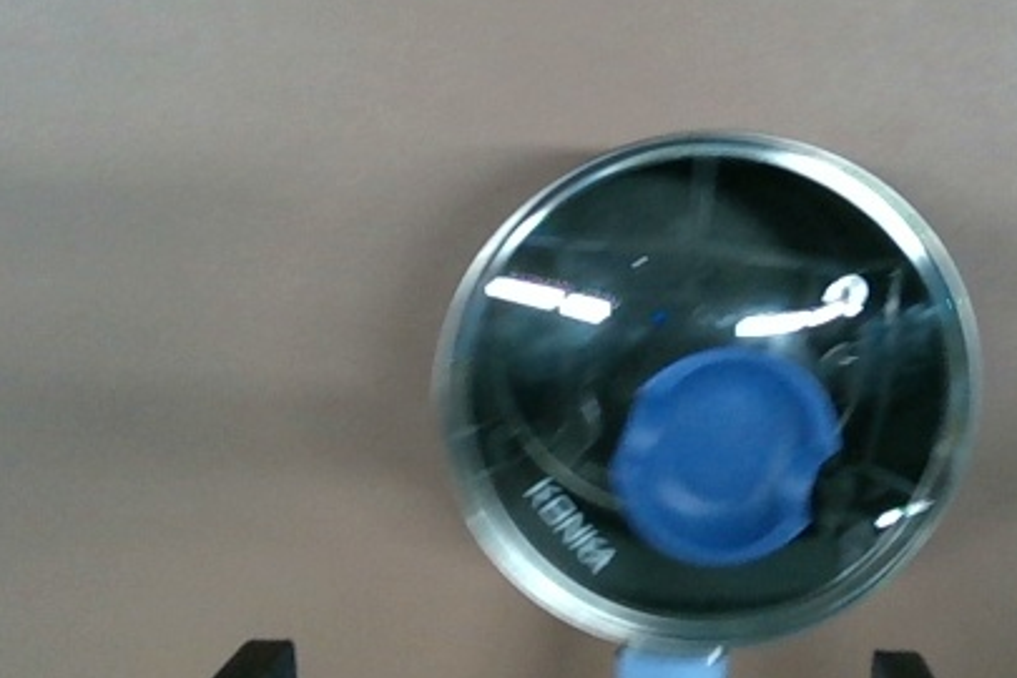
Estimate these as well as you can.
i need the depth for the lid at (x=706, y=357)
Approximately 0.259 m.
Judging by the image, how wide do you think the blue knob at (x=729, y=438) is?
I'd estimate 0.054 m.
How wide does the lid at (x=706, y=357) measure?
About 0.170 m across.
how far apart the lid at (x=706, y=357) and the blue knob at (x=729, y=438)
~0.023 m
